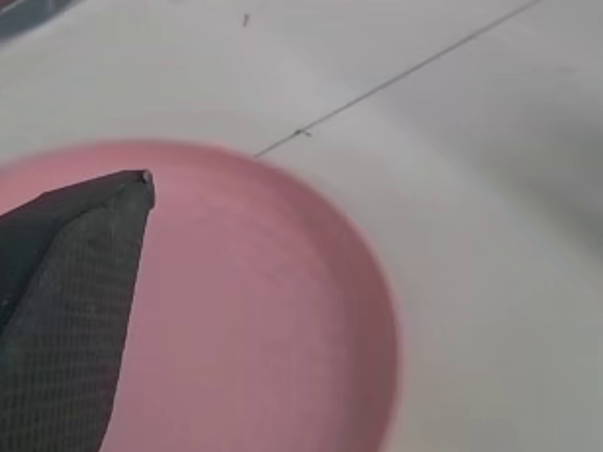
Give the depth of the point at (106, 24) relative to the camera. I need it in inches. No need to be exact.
Looks like 17 inches.
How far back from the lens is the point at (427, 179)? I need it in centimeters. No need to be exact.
Approximately 33 centimeters.
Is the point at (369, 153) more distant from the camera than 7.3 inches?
yes
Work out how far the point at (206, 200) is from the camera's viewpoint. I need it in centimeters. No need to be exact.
Somewhere near 32 centimeters.
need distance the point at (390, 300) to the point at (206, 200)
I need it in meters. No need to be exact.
I'd say 0.09 meters.
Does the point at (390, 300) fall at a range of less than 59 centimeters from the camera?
yes
